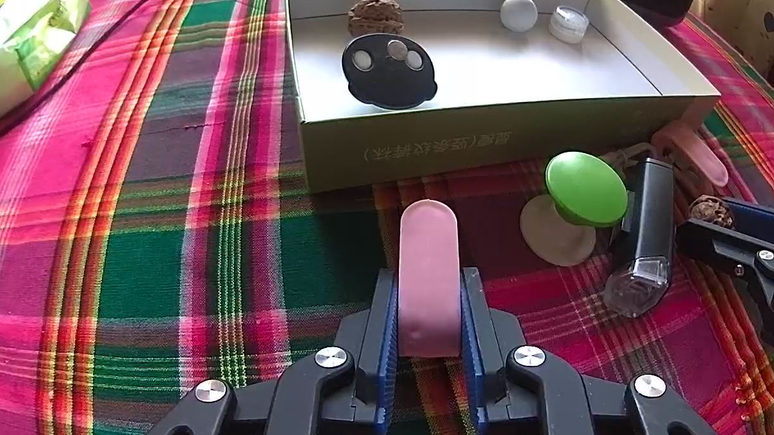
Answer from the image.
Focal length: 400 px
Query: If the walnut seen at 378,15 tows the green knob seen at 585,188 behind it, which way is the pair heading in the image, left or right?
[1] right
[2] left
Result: [2]
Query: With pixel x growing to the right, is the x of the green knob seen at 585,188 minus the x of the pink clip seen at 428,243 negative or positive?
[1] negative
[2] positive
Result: [2]
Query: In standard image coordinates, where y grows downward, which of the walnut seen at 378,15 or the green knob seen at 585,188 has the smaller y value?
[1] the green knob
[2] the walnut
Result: [2]
